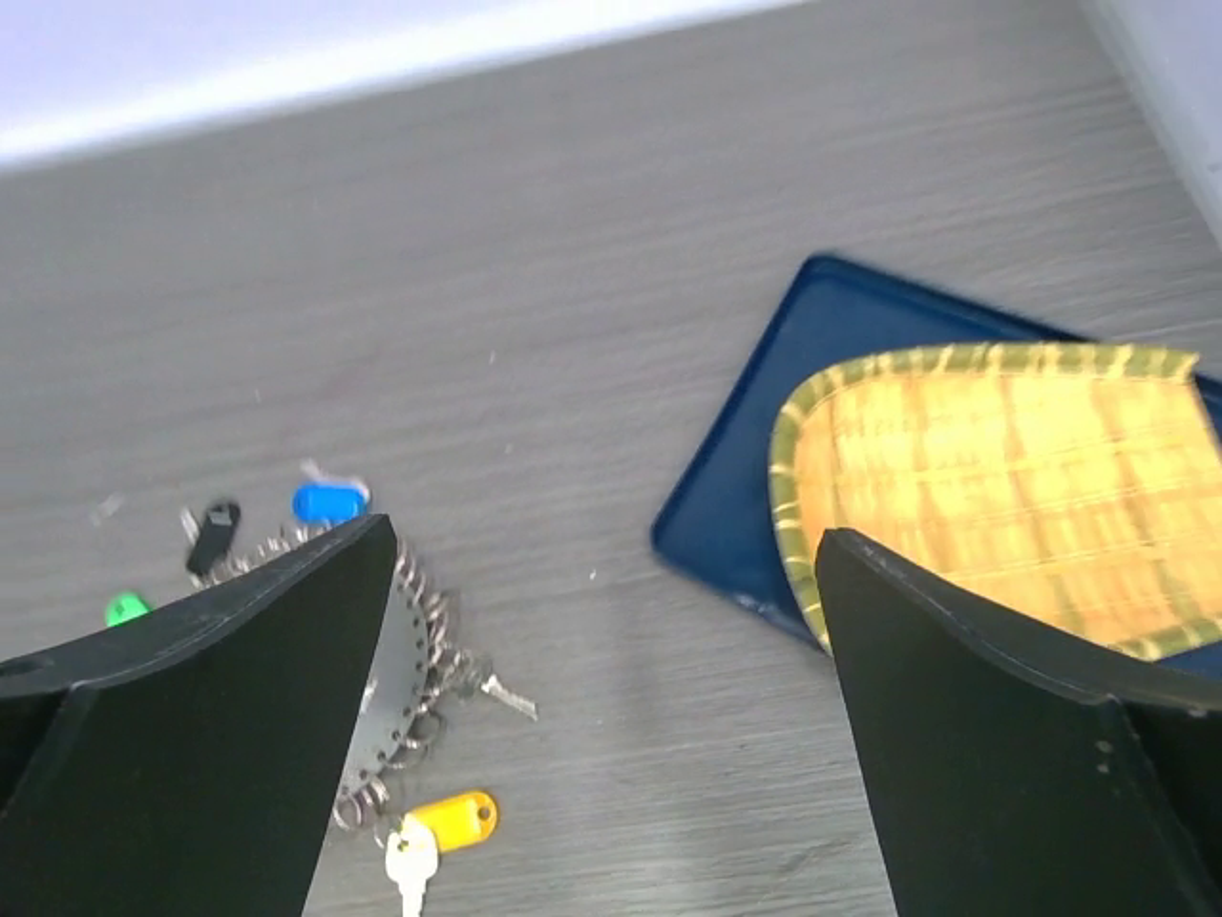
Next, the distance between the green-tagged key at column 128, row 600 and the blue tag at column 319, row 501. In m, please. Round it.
0.12 meters
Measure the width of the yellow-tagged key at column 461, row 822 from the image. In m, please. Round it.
0.03 meters
